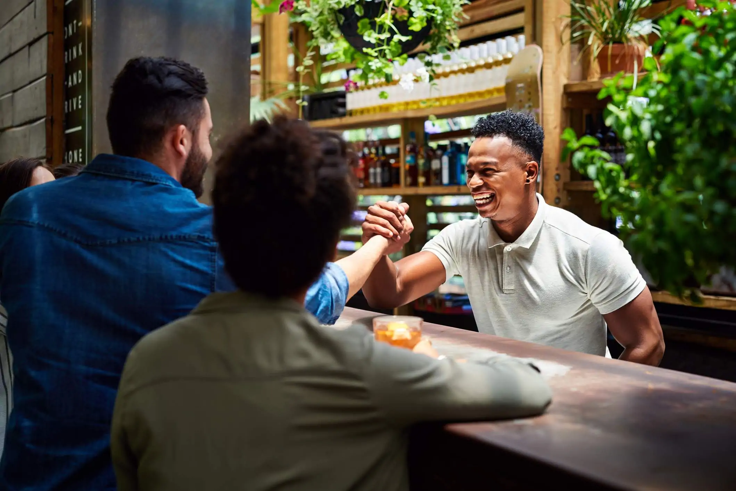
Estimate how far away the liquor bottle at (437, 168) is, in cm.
421.1
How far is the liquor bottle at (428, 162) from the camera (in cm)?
429.7
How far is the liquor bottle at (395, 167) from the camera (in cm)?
464.3
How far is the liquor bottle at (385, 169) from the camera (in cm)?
461.3
